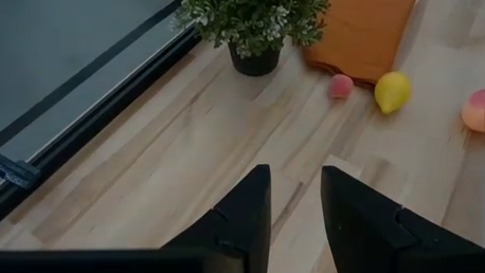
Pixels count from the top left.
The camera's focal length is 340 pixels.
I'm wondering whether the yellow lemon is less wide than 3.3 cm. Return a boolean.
False

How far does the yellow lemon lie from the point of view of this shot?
Roughly 41.6 cm.

